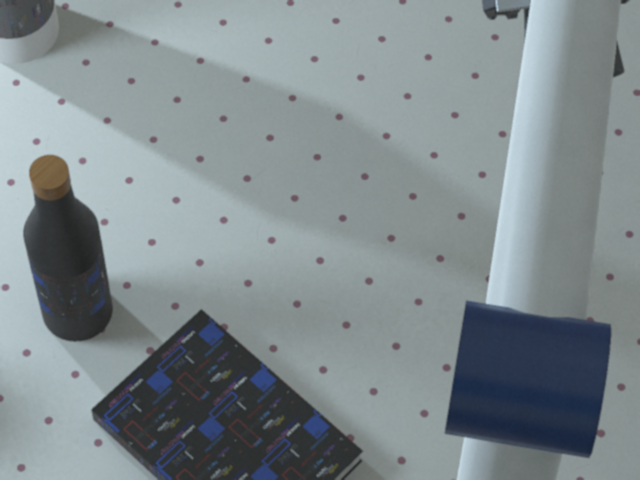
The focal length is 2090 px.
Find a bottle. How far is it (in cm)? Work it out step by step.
Pixel: (66, 255)
Opposite edges: (27, 255), (101, 240)
Size in the image = √((101 − 27)² + (255 − 240)²) = 76 px
True size ≈ 5.8 cm
Distance = focal length × true size / size in the image = 2090 × 5.8 / 76 = 159.5 cm
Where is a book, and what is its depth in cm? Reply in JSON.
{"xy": [220, 415], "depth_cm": 169.3}
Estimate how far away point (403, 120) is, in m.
1.854
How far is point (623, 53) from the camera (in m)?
1.890
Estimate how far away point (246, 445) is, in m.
1.681
